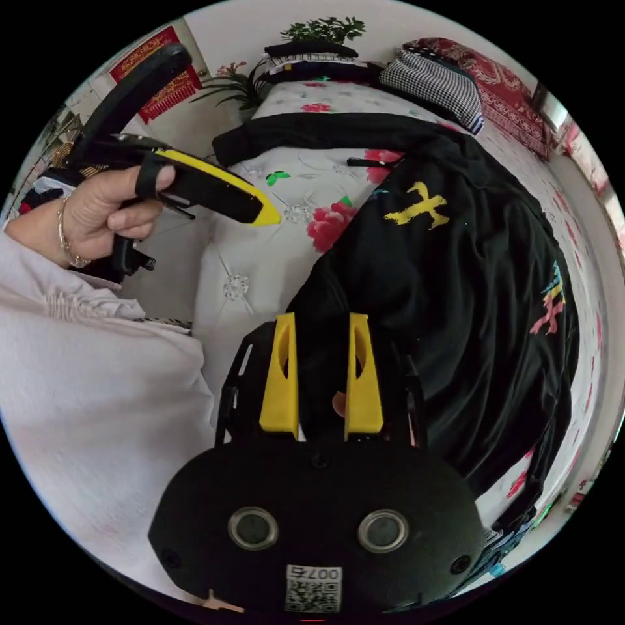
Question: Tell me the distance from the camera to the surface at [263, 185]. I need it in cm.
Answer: 23.5 centimeters

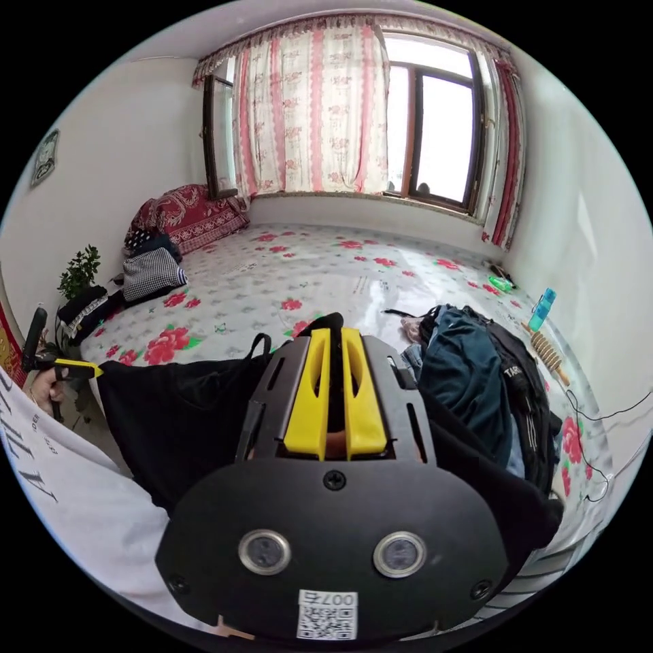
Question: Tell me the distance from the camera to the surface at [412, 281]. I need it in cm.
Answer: 98.8 centimeters

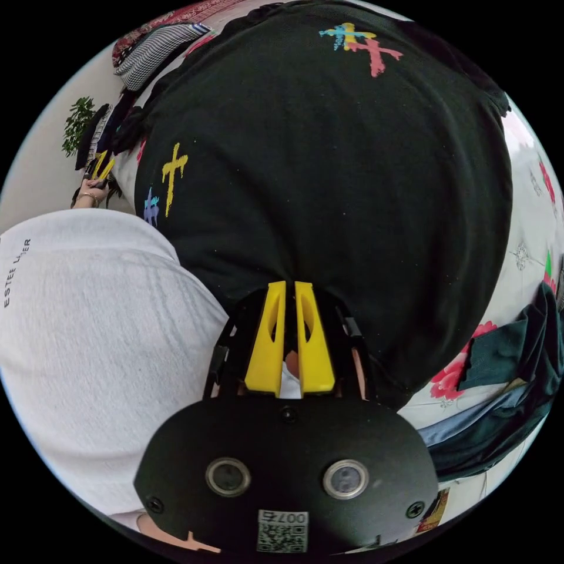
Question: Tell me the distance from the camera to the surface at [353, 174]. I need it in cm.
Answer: 11.4 centimeters

